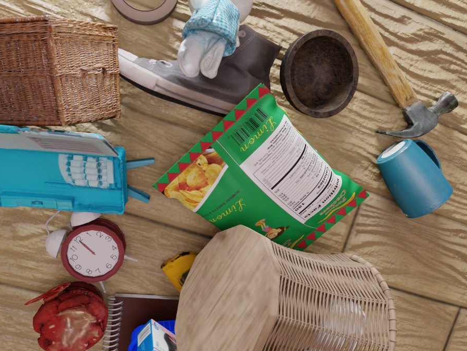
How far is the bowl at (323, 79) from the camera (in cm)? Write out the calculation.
Edge pixels: (320, 29), (320, 118)
Real size ≈ 12.9 cm
Apparent size = 118 − 29 = 89 px
Focal length ≈ 480 px
Depth = focal length × real size ÷ apparent size = 480 × 12.9 ÷ 89 = 69.6 cm
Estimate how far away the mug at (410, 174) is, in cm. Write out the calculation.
Edge pixels: (397, 142), (432, 211)
Real size ≈ 12.2 cm
Apparent size = √((432 − 397)² + (211 − 142)²) = 77 px
Depth = focal length × real size ÷ apparent size = 480 × 12.2 ÷ 77 = 76.1 cm
